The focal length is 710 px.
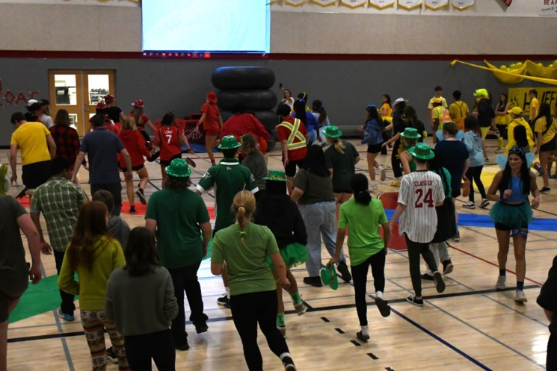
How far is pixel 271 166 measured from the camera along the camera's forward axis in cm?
1632

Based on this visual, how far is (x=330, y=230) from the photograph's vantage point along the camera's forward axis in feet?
25.3

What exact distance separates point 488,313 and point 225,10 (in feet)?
49.8

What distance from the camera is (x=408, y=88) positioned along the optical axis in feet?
76.5

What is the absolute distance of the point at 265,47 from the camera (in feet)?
70.0

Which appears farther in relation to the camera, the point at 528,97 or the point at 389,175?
the point at 528,97

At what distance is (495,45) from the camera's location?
77.8 feet

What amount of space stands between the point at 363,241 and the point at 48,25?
15.3 meters

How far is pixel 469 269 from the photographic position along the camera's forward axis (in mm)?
8810

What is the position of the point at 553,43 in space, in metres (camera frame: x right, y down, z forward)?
(9.33, -4.81, 24.34)

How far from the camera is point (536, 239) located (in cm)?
1039

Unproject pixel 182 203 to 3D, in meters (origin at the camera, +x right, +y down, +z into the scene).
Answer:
(-0.78, 0.15, 5.71)

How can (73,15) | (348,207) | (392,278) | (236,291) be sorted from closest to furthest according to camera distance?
1. (236,291)
2. (348,207)
3. (392,278)
4. (73,15)

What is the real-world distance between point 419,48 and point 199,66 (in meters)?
7.23

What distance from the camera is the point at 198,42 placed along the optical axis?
67.5ft

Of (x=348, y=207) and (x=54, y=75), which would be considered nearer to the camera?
(x=348, y=207)

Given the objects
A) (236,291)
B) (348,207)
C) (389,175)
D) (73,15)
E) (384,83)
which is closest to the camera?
(236,291)

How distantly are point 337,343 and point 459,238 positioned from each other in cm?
438

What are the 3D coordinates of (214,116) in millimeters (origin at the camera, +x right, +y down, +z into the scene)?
(-1421, -1535, 15785)

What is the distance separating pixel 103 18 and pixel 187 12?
2349mm

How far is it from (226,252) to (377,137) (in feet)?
29.2

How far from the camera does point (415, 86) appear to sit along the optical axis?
76.8 feet

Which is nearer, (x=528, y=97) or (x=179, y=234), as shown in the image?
(x=179, y=234)
